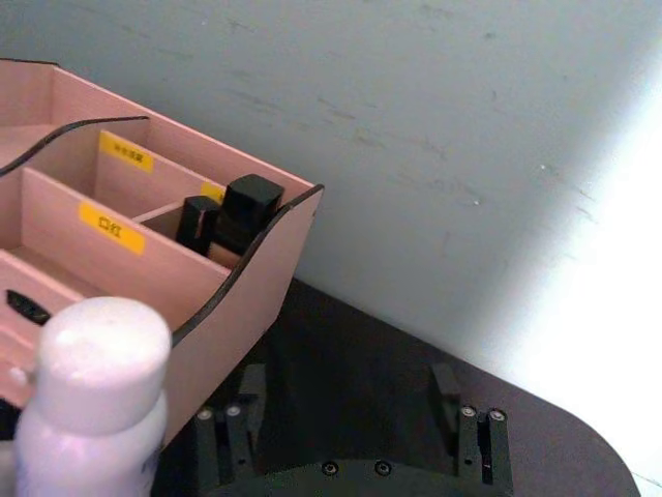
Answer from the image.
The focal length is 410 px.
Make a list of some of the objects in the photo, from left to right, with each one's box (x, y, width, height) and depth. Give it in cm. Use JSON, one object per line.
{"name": "pink wooden organizer", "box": [0, 59, 323, 384], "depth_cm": 32.1}
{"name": "black oval object", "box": [6, 289, 45, 37], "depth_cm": 21.2}
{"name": "white bottle", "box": [14, 297, 157, 200], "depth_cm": 11.5}

